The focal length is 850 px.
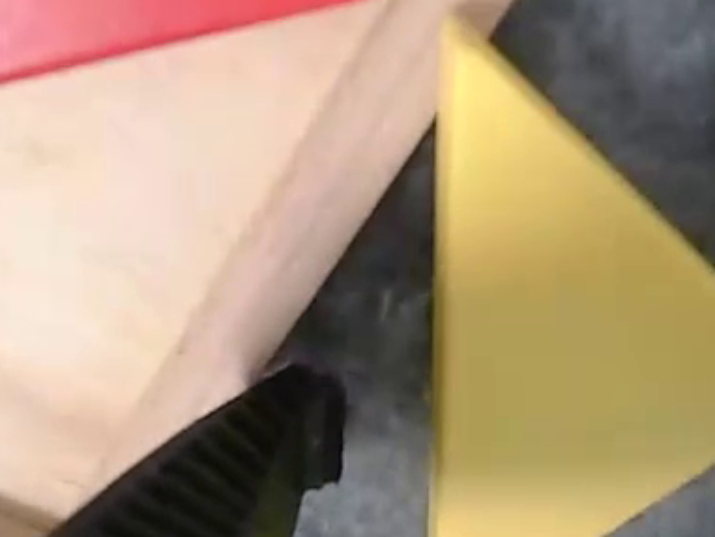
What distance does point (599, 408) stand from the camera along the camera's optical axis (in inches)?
4.34

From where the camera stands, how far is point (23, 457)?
0.437ft

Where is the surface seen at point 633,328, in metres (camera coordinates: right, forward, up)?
(0.034, 0.105, -0.007)

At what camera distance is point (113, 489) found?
96mm

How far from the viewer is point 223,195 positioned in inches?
4.38

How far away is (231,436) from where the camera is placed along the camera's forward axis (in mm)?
106

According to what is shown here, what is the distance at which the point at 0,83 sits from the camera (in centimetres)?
10.1

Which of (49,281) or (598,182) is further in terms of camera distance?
(49,281)

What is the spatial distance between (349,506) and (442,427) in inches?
1.10

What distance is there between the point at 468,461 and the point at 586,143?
0.149 ft

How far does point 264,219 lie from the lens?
111 mm

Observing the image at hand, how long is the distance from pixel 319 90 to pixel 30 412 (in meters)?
0.067

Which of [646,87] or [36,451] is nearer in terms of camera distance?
[646,87]

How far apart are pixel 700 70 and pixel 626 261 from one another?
0.080 feet

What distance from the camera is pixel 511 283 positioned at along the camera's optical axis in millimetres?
103

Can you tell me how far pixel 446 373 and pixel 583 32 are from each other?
0.045m

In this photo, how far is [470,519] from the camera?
11.8 centimetres

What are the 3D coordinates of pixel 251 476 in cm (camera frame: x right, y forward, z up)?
(-1.2, 10.1, -2.4)

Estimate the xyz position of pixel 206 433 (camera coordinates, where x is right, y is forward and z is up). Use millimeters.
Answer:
(-18, 105, -20)

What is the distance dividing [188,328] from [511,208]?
5.0cm
